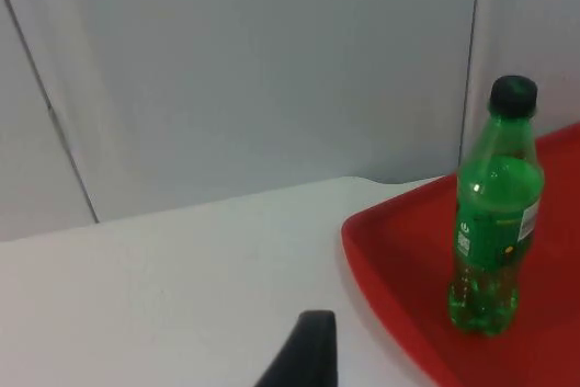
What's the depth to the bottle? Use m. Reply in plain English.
The camera depth at the bottle is 0.461 m.
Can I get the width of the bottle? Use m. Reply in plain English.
The bottle has a width of 0.057 m.
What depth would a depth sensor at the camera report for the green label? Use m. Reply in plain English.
From where the picture was taken, the green label is about 0.490 m away.
